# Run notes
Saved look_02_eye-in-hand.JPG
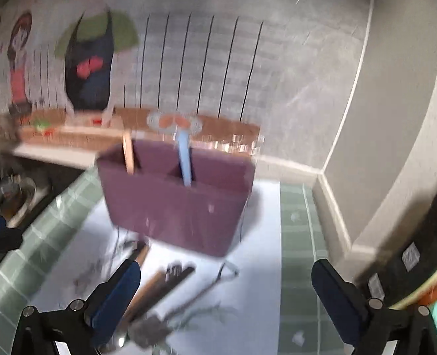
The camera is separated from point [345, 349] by 14cm.
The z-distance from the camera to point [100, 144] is 43cm.
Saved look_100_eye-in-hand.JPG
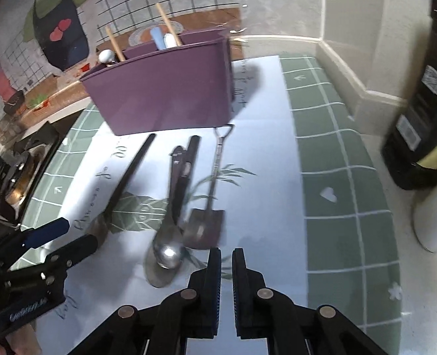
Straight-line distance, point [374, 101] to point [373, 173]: 9cm.
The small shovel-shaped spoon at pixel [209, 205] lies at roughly 18cm from the camera.
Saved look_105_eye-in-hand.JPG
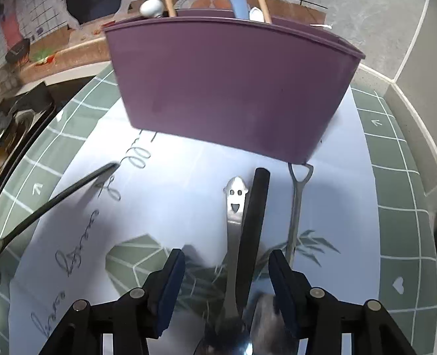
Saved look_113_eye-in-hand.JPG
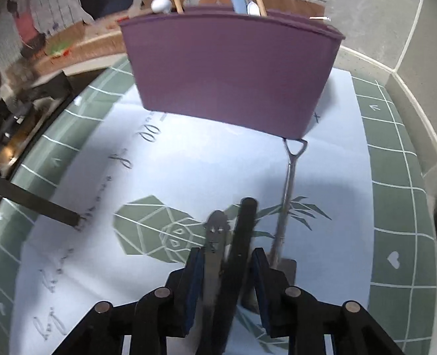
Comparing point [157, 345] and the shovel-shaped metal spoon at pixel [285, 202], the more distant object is the shovel-shaped metal spoon at pixel [285, 202].
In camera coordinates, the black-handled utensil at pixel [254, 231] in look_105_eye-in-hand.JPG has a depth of 13cm.
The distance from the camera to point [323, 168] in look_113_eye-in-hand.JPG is 16cm.
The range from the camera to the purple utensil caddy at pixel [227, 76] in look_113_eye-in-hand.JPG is 15cm.
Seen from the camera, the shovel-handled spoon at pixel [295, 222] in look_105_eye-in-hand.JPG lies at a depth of 14cm.
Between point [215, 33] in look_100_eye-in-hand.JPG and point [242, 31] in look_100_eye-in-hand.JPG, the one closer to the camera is point [215, 33] in look_100_eye-in-hand.JPG.
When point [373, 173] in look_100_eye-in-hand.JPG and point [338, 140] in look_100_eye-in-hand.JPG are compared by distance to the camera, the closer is point [373, 173] in look_100_eye-in-hand.JPG.
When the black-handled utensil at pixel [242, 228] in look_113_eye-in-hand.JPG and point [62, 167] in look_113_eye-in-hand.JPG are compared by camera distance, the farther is point [62, 167] in look_113_eye-in-hand.JPG.
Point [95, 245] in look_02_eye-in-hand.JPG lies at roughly 24cm from the camera.
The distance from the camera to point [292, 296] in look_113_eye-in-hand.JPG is 7cm.
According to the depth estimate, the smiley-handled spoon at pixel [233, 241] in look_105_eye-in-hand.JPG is 13cm from the camera.
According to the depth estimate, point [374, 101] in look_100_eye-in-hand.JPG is 17cm from the camera.
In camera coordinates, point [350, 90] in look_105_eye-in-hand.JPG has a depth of 24cm.
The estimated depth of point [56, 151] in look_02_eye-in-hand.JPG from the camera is 43cm.
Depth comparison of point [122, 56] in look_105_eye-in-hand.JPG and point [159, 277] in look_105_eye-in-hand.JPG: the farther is point [122, 56] in look_105_eye-in-hand.JPG.
